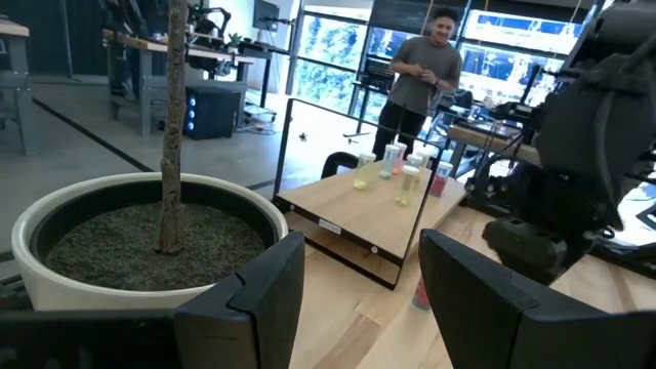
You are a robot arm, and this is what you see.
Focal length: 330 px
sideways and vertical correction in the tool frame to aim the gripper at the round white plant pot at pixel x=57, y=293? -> left: 4.6 inches and down: 1.1 inches
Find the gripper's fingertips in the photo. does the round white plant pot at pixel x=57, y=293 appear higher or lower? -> lower
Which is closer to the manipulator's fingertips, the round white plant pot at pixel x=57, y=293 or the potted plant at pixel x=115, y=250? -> the round white plant pot
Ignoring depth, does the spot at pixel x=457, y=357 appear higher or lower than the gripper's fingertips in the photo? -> lower
